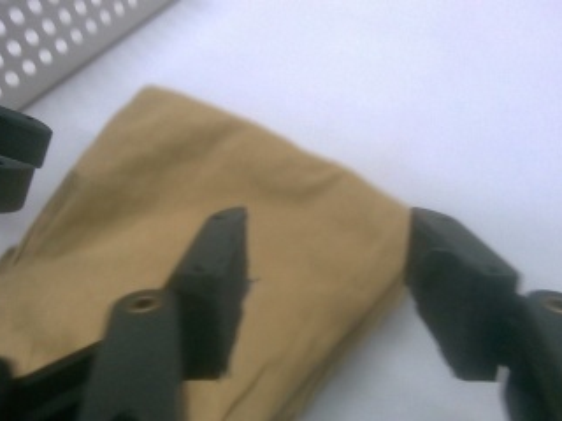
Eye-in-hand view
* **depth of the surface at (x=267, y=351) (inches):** 6.3
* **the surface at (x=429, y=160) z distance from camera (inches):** 8.3
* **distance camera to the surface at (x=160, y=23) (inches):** 13.6
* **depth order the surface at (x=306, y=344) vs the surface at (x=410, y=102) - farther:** surface at (x=410, y=102)
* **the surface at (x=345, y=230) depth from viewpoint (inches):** 7.4
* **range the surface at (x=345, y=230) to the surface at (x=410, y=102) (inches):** 4.2
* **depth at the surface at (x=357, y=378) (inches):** 6.0
